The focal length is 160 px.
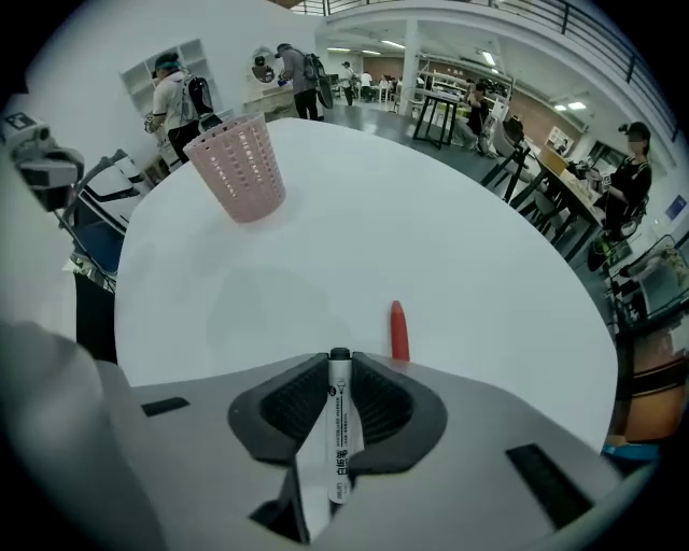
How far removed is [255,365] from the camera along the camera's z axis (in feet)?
0.354

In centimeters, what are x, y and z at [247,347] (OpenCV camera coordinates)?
(-7.6, 6.1, 11.5)

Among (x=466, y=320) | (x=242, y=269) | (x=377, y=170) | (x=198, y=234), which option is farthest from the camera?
(x=377, y=170)

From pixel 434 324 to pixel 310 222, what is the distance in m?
0.157

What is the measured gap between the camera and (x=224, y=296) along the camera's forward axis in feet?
0.445

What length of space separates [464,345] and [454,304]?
0.037 m

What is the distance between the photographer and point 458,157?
1775mm

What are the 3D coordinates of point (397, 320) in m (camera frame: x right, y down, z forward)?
(0.042, 0.036, 0.114)

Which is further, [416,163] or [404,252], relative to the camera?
[416,163]

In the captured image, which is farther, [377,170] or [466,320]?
[377,170]

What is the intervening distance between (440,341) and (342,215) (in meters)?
0.156

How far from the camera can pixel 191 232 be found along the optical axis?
0.593ft

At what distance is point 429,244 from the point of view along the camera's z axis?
0.155 m

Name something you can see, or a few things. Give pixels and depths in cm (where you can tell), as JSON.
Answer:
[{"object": "red marker", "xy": [399, 329], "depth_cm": 11.1}, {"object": "white marker", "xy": [337, 432]}]

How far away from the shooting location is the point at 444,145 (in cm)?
196.4

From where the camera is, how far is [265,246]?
161 millimetres

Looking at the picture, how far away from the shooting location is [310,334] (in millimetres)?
120

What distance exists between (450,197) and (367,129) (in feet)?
10.116
